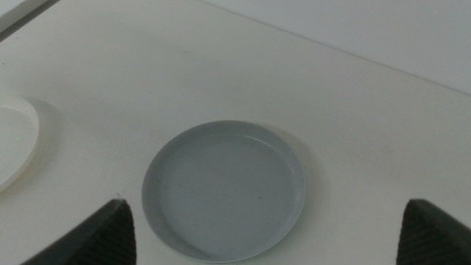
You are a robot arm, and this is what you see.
Before I do anything, I need to know how wide the grey bowl is. I need it in inches. Answer: It's about 7.4 inches across.
